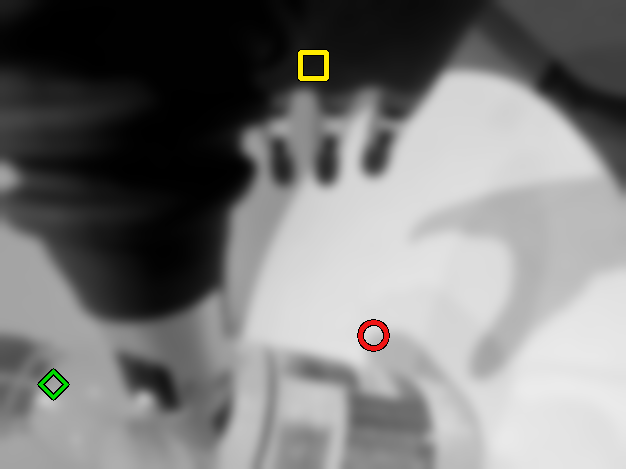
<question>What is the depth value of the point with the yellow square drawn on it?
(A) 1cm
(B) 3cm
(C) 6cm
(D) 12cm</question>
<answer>C</answer>
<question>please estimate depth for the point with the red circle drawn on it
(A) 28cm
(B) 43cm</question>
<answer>A</answer>
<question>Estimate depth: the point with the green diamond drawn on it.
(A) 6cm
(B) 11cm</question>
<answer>B</answer>
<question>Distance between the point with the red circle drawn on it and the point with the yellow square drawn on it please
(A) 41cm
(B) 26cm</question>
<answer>B</answer>
